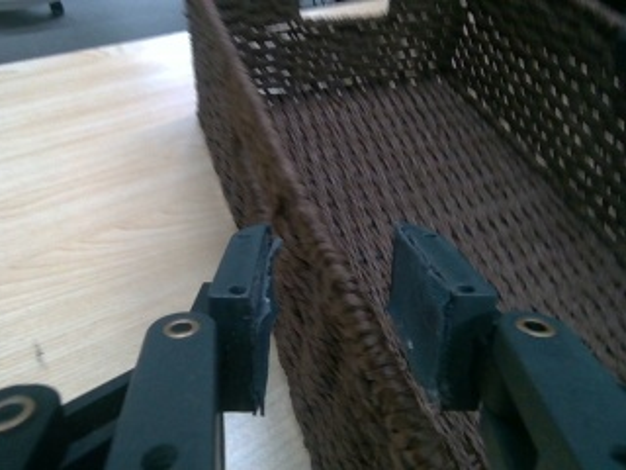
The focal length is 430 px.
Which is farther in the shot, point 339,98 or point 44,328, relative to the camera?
point 339,98

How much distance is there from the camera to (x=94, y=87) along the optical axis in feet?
1.185

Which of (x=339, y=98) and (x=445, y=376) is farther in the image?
(x=339, y=98)

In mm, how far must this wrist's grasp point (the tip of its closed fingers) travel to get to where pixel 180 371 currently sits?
61

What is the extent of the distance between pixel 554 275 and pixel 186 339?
273 mm

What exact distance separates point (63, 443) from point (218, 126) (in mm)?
232

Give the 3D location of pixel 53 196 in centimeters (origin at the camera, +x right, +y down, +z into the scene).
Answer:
(-17.4, -2.6, 27.5)

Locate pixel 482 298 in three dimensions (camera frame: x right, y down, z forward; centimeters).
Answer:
(2.9, 1.1, 7.5)

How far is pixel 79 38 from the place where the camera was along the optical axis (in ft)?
4.969

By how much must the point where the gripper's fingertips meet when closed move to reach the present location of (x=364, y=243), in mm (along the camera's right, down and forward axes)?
(29, -2, 161)

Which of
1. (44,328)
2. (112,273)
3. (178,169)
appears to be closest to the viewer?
(44,328)

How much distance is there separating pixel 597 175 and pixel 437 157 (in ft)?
0.358

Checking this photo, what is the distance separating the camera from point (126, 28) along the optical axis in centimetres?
160.2

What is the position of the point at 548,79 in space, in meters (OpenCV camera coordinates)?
(0.178, -0.118, 0.329)

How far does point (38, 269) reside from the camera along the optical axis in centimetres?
23.8

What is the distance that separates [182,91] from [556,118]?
12.10 inches

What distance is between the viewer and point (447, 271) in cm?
8.2

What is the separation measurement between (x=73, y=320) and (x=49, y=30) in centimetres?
175.2

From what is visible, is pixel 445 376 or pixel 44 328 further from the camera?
pixel 44 328

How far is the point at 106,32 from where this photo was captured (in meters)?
1.567

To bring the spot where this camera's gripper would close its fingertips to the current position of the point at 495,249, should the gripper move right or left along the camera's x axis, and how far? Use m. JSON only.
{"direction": "right", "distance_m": 0.116}

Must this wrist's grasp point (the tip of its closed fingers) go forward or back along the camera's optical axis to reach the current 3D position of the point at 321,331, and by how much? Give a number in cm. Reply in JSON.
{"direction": "forward", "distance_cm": 2.5}

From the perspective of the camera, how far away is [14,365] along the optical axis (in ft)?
0.661

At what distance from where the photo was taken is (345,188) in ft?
0.995

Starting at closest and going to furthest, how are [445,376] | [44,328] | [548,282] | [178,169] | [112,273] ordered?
[445,376] < [44,328] < [112,273] < [548,282] < [178,169]

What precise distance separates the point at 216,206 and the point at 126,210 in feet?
0.195

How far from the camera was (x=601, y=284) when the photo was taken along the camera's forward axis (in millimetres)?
277
